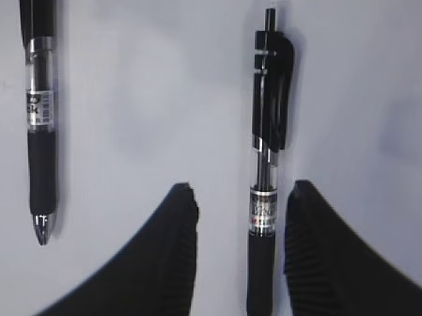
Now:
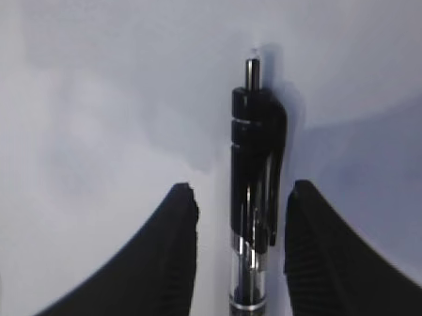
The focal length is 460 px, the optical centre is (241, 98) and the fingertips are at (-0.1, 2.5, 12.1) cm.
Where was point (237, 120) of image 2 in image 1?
[259, 53]
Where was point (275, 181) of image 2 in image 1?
[285, 98]
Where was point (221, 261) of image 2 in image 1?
[245, 162]
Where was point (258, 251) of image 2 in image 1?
[273, 150]
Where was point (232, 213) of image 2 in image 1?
[254, 121]
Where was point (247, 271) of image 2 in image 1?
[264, 164]
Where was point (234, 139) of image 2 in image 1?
[256, 67]
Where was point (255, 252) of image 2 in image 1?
[270, 150]
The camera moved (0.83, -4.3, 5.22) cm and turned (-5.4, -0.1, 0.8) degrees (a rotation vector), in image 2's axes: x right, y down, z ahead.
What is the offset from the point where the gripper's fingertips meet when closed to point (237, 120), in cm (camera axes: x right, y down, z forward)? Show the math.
Same point in image 1: (259, 53)
Lens distortion: small
Without the rotation = (259, 53) rotated by (5.4, 0.1, -0.8) degrees = (259, 8)
Shift in y = 8 - 120 = -112 px
Pixels from centre = 8 - 98 = -90 px
Depth = (focal length * move down - pixels from centre * move ahead) / shift = (460 * (-4.3) - (-90) * 5.22) / (-112) = (-1978 - (-469.8)) / (-112) = -1508.2 / (-112) = 13.5 cm
Right of the camera = (x - centre x) * depth / focal length = (237 - 241) * 13.5 / 460 = -0.1 cm
Down from the camera = (y - centre y) * depth / focal length = (120 - 98) * 13.5 / 460 = 0.6 cm
Offset = (right, down, depth) - fingertips = (-0.1, 0.6, 13.5) - (-0.1, 2.5, 12.1) = (0.0, -1.9, 1.4) cm
Between the fingers? no
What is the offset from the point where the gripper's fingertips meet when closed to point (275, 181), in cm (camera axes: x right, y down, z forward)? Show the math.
Same point in image 1: (285, 98)
Lens distortion: small
Without the rotation = (285, 98) rotated by (5.4, 0.1, -0.8) degrees = (286, 54)
Shift in y = 54 - 181 = -127 px
Pixels from centre = 54 - 98 = -44 px
Depth = (focal length * move down - pixels from centre * move ahead) / shift = (460 * (-4.3) - (-44) * 5.22) / (-127) = (-1978 - (-229.68)) / (-127) = -1748.32 / (-127) = 13.8 cm
Right of the camera = (x - centre x) * depth / focal length = (275 - 241) * 13.8 / 460 = 1.0 cm
Down from the camera = (y - centre y) * depth / focal length = (181 - 98) * 13.8 / 460 = 2.5 cm
Offset = (right, down, depth) - fingertips = (1.0, 2.5, 13.8) - (-0.1, 2.5, 12.1) = (1.1, 0.0, 1.7) cm
Between the fingers? no
